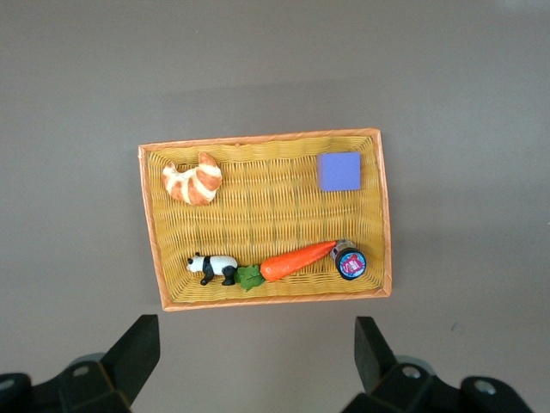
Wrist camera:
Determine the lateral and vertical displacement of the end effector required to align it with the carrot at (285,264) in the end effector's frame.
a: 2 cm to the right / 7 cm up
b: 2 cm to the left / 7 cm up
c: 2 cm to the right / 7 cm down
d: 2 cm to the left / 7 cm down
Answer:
c
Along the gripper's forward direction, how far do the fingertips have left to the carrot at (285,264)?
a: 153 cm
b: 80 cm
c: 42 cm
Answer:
c
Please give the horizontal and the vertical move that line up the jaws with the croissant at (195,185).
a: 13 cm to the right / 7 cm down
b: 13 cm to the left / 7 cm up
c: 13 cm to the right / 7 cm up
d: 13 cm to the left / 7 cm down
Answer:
b
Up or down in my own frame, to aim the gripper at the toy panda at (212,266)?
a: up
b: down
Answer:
b
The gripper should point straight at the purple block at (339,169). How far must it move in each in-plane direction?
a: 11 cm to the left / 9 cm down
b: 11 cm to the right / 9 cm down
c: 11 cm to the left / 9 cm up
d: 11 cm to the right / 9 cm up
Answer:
d
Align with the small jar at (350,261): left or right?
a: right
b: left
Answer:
a
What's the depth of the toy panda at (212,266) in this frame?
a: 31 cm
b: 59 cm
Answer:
b
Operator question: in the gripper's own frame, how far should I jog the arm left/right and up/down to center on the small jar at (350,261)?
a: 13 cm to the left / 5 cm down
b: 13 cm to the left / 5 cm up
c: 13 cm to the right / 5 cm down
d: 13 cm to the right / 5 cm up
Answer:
c
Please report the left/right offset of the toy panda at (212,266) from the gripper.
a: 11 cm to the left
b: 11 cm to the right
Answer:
a
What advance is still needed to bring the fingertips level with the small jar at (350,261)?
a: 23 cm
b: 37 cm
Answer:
b
